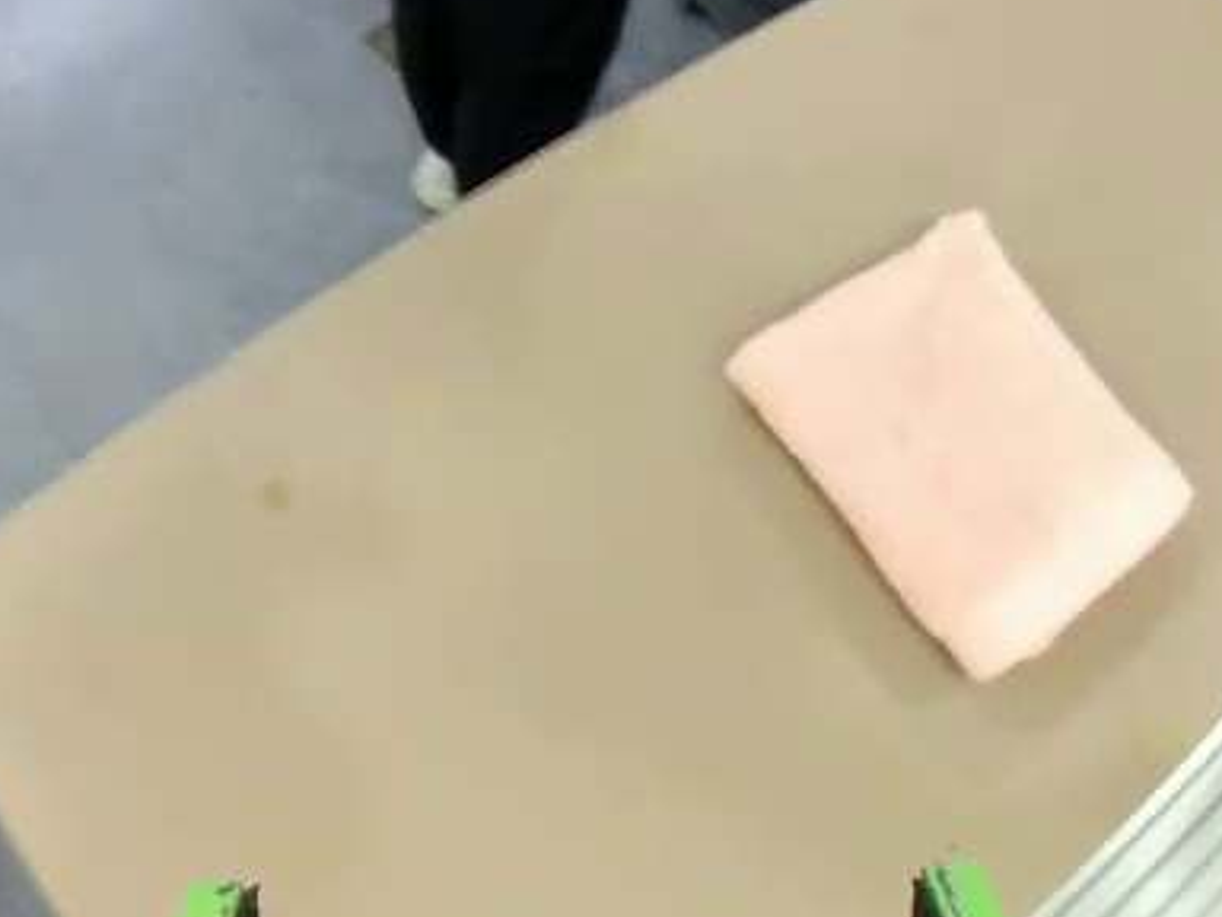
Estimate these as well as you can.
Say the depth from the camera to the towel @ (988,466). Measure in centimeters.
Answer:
around 66.6 centimeters
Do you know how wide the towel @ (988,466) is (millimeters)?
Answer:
around 244 millimeters
